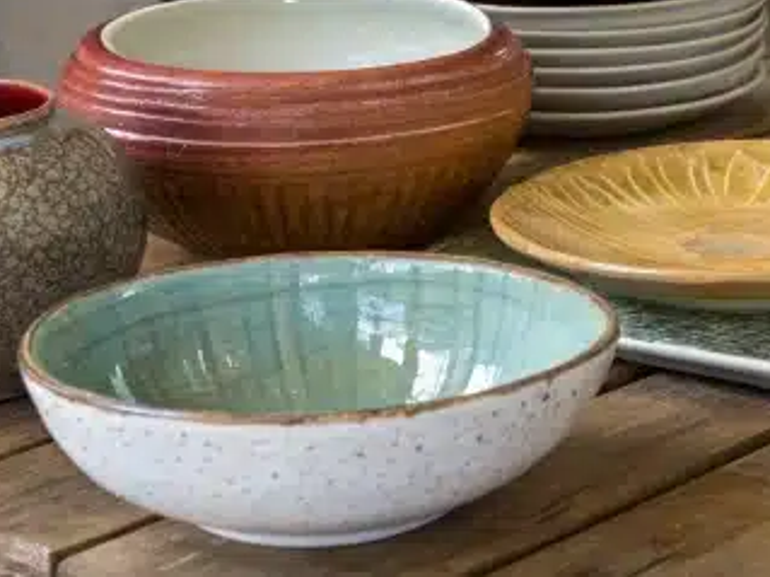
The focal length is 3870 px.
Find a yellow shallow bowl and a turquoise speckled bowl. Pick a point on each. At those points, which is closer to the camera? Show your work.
Yellow shallow bowl: pixel (747, 223), depth: about 171.2 cm
Turquoise speckled bowl: pixel (317, 389), depth: about 149.5 cm
Depths: 149.5 < 171.2
Closer to the camera: turquoise speckled bowl
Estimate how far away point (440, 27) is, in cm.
181.7
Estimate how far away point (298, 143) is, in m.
1.641
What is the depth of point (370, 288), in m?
1.519
